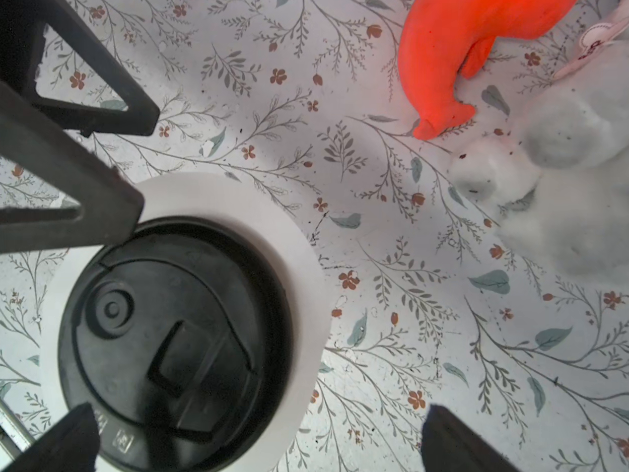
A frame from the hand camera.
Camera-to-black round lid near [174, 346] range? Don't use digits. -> One hundred eleven millimetres
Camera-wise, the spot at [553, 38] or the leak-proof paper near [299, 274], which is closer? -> The leak-proof paper near [299, 274]
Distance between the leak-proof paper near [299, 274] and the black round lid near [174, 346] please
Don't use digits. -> Fifty-three millimetres
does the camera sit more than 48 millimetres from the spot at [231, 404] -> Yes
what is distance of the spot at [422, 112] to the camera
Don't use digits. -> Three hundred twenty-four millimetres
